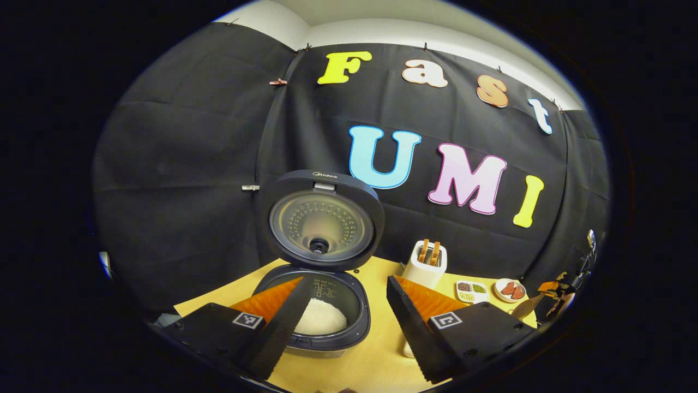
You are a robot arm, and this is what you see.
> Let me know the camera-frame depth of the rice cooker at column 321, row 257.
Looks like 36.3 cm.
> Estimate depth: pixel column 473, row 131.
Approximately 58.1 cm.
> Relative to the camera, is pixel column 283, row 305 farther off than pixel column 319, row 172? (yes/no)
No
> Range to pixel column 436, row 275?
About 43.0 cm from the camera.
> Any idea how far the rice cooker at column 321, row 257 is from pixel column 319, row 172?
Just about 21.7 cm.
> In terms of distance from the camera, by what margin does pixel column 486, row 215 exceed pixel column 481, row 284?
Looks like 10.7 cm.
